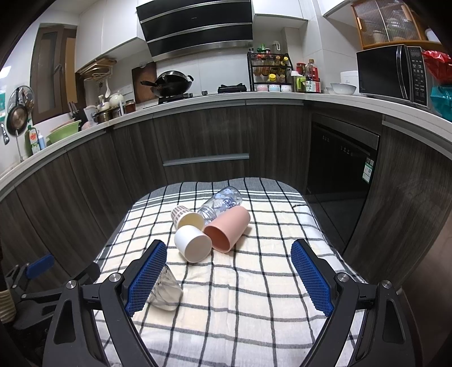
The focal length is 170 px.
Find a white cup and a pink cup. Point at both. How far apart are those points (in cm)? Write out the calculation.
White cup: at (192, 242), depth ≈ 32.8 cm
Pink cup: at (225, 231), depth ≈ 34.3 cm
Offset in the image plane ≈ 6.8 cm
Depth offset = 34.3 - 32.8 = 1.5 cm
Total distance = sqrt(offset in the image plane^2 + depth offset^2) = sqrt(6.8^2 + 1.5^2) = 7.0 cm
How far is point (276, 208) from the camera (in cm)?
49.1
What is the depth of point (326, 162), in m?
0.792
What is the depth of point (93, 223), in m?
0.831
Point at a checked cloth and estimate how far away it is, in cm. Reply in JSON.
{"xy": [245, 310], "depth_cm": 24.9}
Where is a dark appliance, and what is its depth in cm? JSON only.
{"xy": [342, 158], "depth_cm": 62.5}
